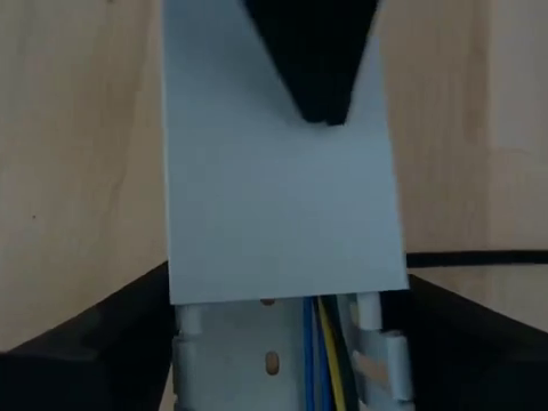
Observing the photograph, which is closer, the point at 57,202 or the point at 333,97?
the point at 333,97

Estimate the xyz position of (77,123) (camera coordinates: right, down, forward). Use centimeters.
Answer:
(-7.3, -3.0, 13.2)

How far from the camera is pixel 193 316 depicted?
0.245ft

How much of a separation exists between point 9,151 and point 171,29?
0.088 meters

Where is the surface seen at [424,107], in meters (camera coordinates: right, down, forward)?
(0.058, -0.038, 0.149)

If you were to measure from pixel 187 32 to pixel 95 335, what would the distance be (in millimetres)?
65

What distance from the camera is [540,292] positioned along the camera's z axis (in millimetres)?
144

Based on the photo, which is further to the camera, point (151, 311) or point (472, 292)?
point (472, 292)

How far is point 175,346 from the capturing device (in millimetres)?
75

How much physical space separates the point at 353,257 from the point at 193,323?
0.117ft

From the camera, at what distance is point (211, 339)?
90 mm

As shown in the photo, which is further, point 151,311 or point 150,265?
point 150,265

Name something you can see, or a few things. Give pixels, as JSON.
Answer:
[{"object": "cables", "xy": [327, 332]}]

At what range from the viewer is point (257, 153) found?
79 millimetres

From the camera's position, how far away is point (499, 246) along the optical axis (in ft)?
0.474

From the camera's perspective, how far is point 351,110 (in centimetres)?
8.2

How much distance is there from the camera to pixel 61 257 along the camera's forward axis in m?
0.123
